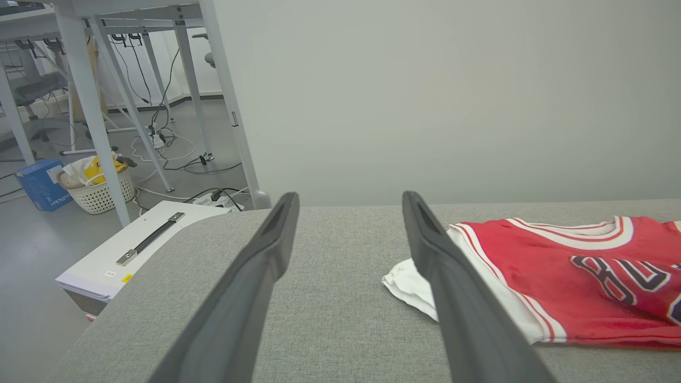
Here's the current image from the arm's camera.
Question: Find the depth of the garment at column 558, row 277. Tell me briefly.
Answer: Approximately 24.2 centimeters.

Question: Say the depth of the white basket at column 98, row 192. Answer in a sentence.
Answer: That's 104.8 centimeters.

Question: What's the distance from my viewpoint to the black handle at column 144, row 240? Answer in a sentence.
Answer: That's 65.4 centimeters.

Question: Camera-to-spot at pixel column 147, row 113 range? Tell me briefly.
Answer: Around 247.8 centimeters.

